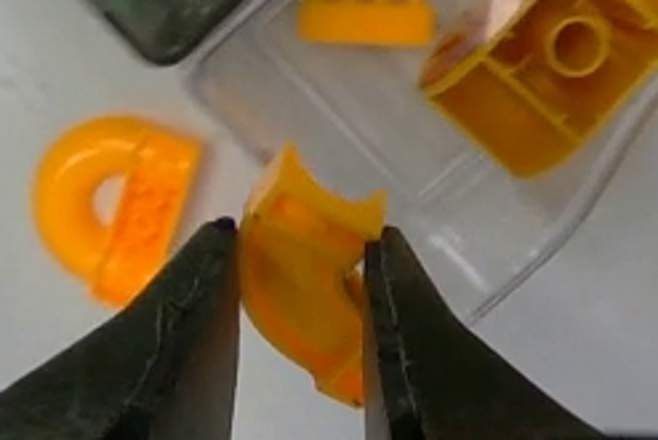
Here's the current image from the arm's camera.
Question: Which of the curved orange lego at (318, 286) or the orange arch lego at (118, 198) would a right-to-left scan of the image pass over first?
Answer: The curved orange lego.

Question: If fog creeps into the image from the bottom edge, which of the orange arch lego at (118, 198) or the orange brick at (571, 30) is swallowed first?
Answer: The orange arch lego.

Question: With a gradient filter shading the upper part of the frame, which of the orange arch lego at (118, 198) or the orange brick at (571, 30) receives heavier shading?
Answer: The orange brick.

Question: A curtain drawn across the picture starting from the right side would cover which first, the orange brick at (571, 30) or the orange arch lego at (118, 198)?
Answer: The orange brick.

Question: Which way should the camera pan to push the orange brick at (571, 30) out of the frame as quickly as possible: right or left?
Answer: Left.

